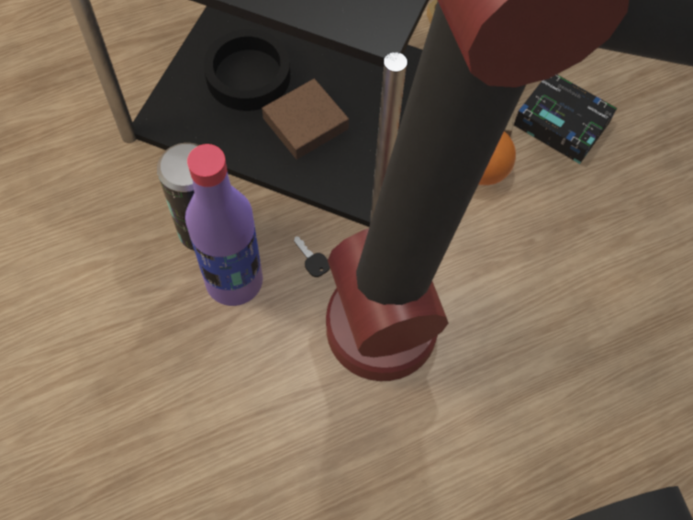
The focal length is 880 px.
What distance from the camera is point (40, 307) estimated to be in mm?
897

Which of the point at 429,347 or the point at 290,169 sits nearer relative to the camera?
the point at 429,347

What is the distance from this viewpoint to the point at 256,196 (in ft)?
3.144

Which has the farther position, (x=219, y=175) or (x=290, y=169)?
(x=290, y=169)

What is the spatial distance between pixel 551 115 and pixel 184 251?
42.8 centimetres

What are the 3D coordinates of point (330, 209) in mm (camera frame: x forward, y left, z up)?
(945, 17, 54)

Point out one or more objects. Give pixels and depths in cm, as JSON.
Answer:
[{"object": "bottle", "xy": [222, 231], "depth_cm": 76.6}, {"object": "box", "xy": [564, 117], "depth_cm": 97.5}, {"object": "key", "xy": [313, 260], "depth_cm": 92.2}]

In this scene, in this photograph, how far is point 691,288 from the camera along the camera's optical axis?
0.920 metres

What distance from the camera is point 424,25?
106.5cm

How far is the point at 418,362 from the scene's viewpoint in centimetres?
84.6

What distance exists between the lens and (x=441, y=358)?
0.881 metres

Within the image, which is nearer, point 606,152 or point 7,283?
point 7,283

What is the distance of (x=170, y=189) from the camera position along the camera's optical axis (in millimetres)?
813

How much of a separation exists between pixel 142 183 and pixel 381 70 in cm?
30.1

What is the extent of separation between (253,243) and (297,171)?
0.163 m

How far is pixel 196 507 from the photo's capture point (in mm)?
814

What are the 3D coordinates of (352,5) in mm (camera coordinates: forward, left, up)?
(710, -5, 206)

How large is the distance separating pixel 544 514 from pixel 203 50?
24.88 inches
